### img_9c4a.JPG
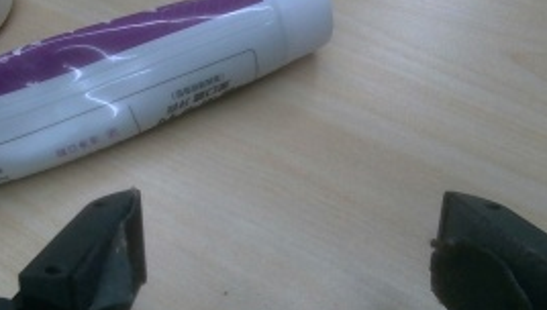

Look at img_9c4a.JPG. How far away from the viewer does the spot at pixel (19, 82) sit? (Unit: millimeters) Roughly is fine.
Roughly 128 millimetres.

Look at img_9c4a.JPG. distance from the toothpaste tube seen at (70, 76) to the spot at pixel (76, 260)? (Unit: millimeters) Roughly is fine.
~86 millimetres

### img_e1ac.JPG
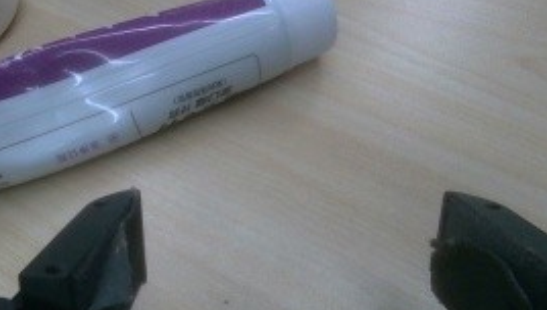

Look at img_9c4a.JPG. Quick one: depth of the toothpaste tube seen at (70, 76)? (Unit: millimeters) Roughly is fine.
133 millimetres, roughly.

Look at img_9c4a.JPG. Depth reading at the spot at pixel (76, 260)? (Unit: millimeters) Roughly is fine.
64 millimetres.

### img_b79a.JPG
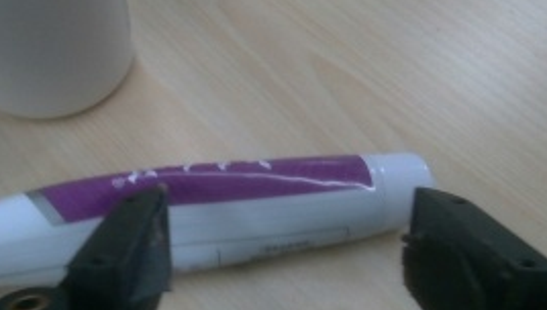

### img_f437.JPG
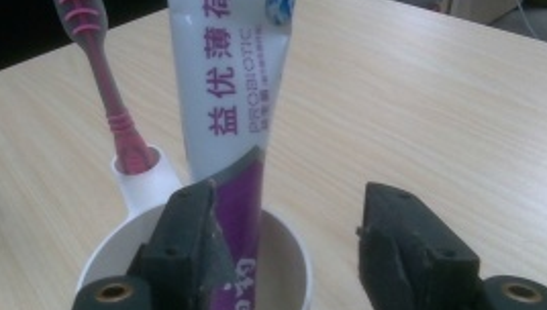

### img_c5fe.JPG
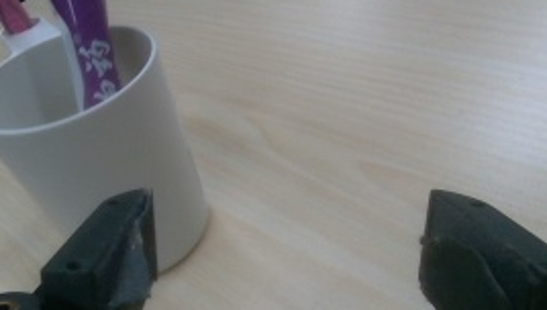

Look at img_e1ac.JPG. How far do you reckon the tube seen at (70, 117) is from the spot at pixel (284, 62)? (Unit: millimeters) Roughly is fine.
approx 71 millimetres

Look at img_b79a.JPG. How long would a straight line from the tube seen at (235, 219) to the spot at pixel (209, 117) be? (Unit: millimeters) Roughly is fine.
Around 64 millimetres.

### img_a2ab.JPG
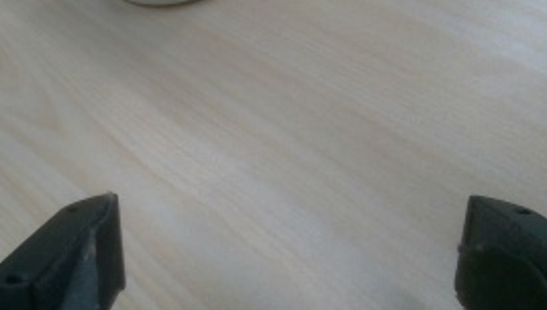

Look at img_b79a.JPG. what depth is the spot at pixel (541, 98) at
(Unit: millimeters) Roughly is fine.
Around 222 millimetres.

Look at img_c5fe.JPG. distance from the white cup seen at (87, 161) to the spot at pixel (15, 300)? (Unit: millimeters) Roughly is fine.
About 99 millimetres, straight-line.

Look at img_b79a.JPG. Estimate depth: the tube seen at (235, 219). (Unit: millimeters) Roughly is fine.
Depth: 141 millimetres.

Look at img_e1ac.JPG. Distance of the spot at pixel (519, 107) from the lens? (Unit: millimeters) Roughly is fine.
Depth: 163 millimetres.

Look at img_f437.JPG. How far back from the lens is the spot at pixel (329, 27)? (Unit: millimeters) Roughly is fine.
505 millimetres, roughly.

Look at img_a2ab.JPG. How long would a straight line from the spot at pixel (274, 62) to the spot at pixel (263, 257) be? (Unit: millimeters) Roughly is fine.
Best guess: 82 millimetres.

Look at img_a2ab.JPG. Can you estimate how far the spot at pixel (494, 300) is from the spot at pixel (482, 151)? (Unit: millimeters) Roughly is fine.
Close to 77 millimetres.

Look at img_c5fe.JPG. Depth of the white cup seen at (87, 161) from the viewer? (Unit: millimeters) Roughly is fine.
The depth is 156 millimetres.

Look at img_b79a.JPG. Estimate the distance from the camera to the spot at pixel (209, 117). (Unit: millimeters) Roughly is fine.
About 191 millimetres.

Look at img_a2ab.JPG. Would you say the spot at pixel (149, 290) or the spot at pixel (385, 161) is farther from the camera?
The spot at pixel (385, 161), it's more distant.

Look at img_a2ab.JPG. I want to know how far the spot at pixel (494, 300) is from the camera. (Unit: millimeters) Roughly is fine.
It's 83 millimetres away.

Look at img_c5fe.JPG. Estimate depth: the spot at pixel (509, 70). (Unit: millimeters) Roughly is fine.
It's 288 millimetres away.

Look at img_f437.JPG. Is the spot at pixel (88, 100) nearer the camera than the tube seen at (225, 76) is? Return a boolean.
false

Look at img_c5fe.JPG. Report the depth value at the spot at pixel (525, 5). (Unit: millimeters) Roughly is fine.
The camera is 346 millimetres from the spot at pixel (525, 5).

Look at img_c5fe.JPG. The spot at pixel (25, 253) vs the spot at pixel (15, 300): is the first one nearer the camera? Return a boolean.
false

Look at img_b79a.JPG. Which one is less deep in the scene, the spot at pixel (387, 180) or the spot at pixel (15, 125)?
The spot at pixel (387, 180) is nearer.

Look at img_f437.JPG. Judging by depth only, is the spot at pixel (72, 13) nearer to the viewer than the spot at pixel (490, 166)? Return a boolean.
true

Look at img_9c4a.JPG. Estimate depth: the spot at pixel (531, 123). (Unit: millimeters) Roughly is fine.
Looks like 159 millimetres.

